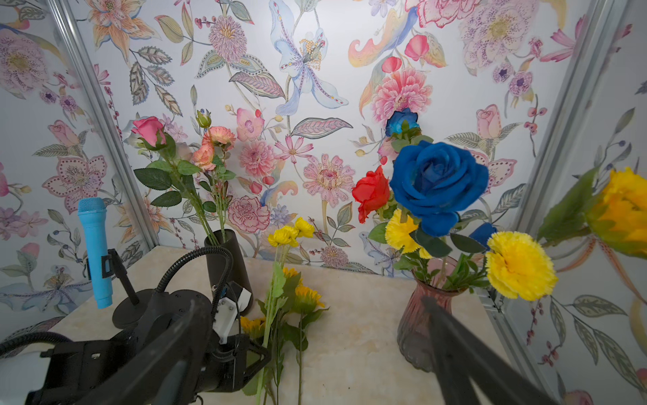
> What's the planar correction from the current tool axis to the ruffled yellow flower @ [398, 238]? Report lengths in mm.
112 millimetres right, then 102 millimetres down
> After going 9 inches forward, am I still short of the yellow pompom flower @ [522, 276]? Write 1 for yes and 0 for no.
0
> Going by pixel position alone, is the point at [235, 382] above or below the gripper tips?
Below
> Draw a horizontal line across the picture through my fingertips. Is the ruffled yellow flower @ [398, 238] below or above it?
Above
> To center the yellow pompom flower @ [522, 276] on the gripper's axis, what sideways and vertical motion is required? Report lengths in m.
0.222 metres right, then 0.095 metres down
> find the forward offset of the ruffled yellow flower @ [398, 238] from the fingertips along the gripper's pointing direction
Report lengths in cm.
About 19.2 centimetres
